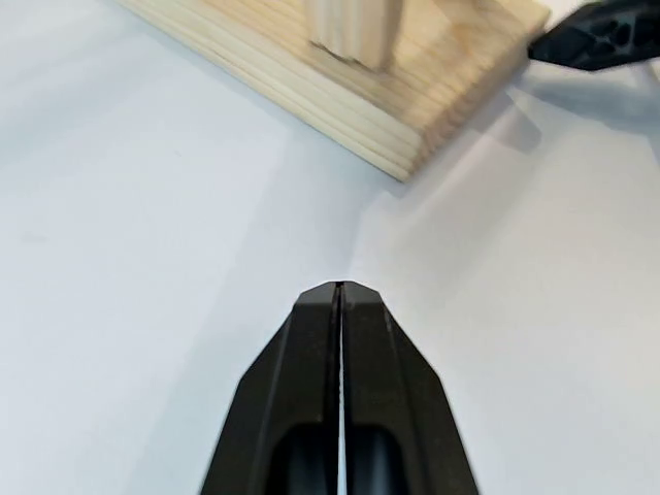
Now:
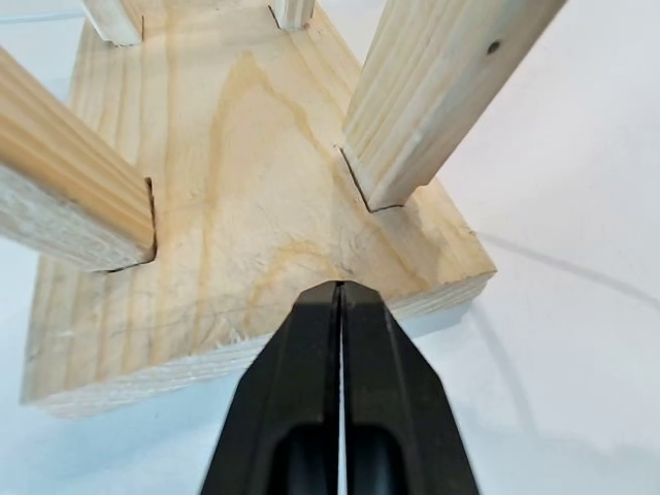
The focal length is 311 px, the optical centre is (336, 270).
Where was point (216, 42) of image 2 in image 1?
out of view
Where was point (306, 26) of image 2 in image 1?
out of view
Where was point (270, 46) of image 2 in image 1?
out of view
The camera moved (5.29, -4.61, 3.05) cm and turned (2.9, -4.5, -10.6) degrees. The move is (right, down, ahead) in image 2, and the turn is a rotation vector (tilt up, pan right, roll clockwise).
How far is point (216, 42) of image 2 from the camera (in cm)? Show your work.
In image 1: out of view, so can't triangulate
Depth: about 17.0 cm
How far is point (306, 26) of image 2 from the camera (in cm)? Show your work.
In image 1: out of view, so can't triangulate
Depth: about 18.1 cm
